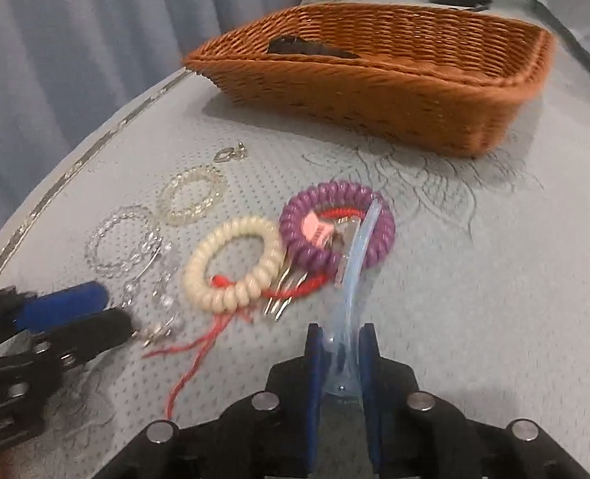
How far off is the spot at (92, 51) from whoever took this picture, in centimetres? Its depth is about 48.0 cm.
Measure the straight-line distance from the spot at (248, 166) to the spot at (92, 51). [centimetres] 52.6 cm
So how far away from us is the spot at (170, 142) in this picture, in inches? The depth is 11.5 in.
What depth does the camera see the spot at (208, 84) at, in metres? Close to 0.387 m.
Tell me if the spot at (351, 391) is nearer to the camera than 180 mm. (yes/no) Yes
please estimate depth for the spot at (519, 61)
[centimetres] Somewhere near 21.5 cm.
